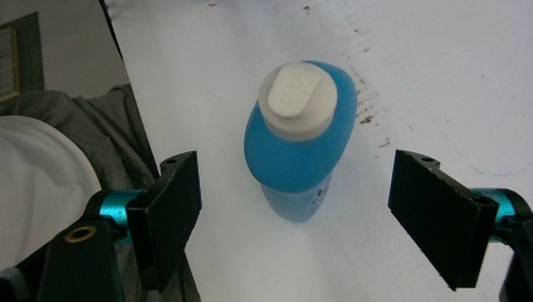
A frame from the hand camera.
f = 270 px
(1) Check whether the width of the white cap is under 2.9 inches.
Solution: yes
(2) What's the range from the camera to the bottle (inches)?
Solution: About 4.1 inches from the camera.
